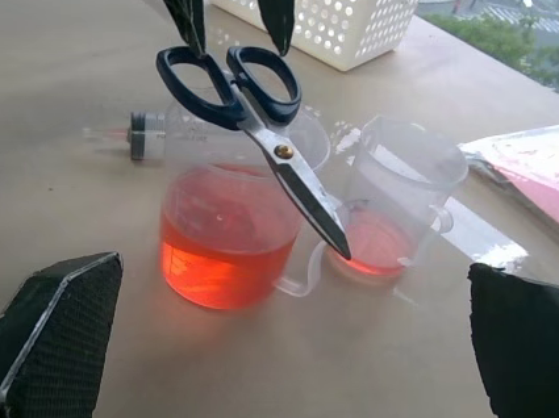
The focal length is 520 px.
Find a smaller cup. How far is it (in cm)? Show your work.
Position in the image: (376, 204)
Opposite edges: (378, 282), (421, 128)
Apparent size = √((421 − 378)² + (282 − 128)²) = 160 px
Actual size ≈ 10.7 cm
Distance = focal length × actual size ÷ apparent size = 520 × 10.7 ÷ 160 = 34.8 cm
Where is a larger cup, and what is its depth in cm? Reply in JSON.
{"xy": [237, 191], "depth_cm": 25.9}
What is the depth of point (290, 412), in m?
0.273
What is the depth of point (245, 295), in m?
0.312
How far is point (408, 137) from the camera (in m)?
0.343
